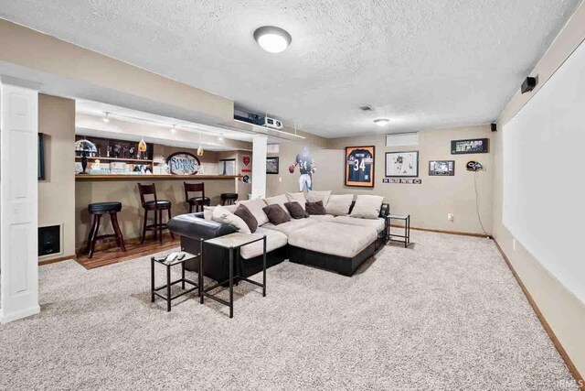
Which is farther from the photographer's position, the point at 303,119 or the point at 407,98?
the point at 303,119

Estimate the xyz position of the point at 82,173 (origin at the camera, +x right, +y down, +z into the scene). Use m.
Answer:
(-3.25, -0.34, 4.03)

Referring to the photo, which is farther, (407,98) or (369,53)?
(407,98)

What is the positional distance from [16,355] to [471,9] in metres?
3.88

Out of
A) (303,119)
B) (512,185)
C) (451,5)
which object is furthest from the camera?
(303,119)

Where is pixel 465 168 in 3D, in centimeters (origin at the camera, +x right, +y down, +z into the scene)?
(371, -57, 558)

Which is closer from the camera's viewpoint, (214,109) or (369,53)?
(369,53)

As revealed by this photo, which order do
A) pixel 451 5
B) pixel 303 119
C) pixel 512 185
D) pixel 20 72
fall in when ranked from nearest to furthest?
pixel 451 5 → pixel 20 72 → pixel 512 185 → pixel 303 119

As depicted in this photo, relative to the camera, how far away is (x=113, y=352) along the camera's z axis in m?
1.80

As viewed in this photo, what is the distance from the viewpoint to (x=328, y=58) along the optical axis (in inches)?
99.8

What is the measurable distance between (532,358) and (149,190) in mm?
5314

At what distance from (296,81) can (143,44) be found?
162cm

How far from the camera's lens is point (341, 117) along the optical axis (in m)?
4.99

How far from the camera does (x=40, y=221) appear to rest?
11.2ft

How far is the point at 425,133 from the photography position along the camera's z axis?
603 cm

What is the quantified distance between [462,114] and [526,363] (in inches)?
163

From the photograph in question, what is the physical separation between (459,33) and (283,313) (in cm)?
276

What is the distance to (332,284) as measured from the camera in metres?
3.01

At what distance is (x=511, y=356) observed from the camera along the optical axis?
181cm

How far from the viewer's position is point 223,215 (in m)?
3.23

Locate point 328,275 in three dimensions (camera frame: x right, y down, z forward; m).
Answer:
(0.46, 1.00, 3.29)

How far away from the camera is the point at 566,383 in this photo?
5.14 ft

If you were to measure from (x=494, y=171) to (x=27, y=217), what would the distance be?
7001 mm
